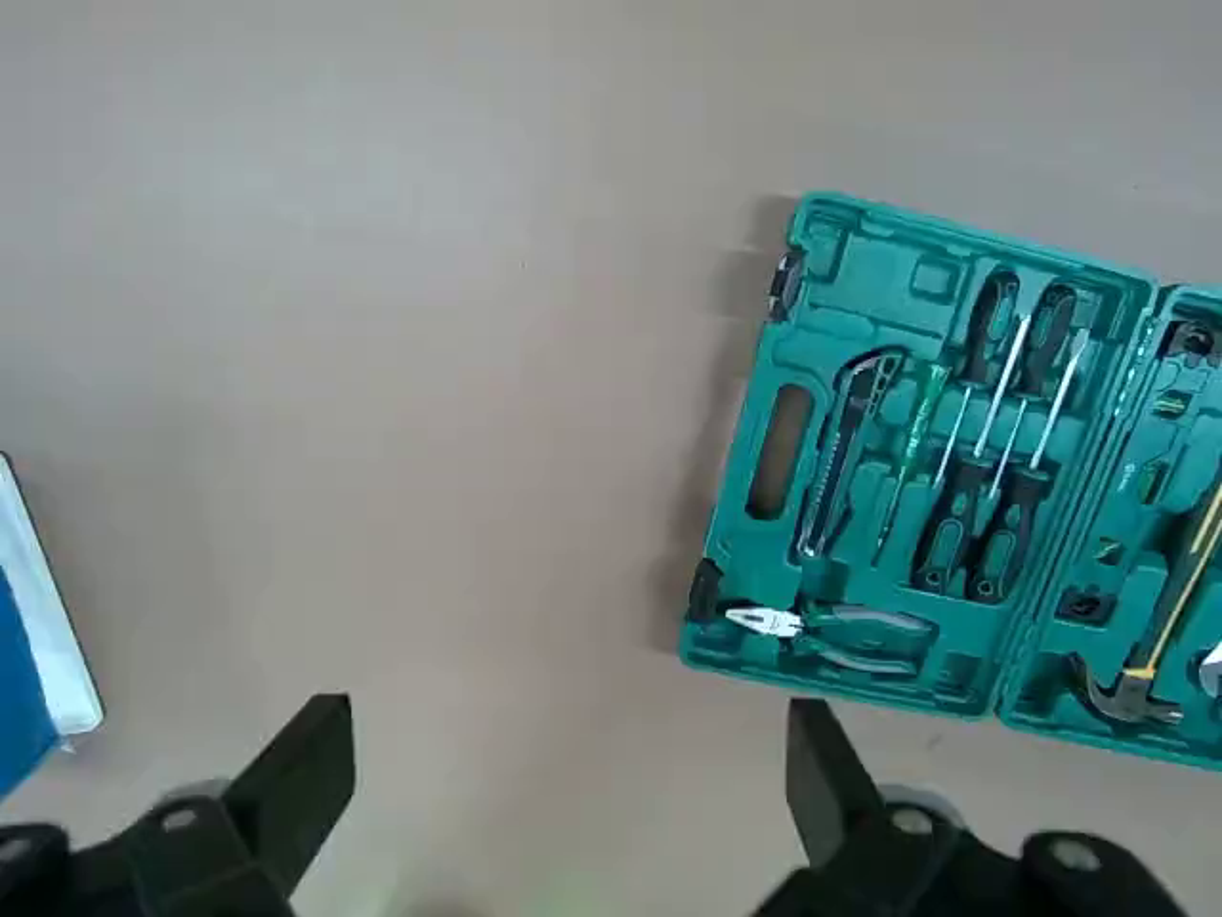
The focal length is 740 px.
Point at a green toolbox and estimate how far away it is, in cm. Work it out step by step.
Position in the image: (965, 524)
Edge pixels: (949, 713), (1042, 247)
Span in the image = √((1042 − 949)² + (713 − 247)²) = 475 px
Real span ≈ 35.7 cm
Distance from the camera = focal length × real span ÷ span in the image = 740 × 35.7 ÷ 475 = 55.6 cm
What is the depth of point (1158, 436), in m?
0.534
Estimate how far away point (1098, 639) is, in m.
0.570
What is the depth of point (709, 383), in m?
0.549
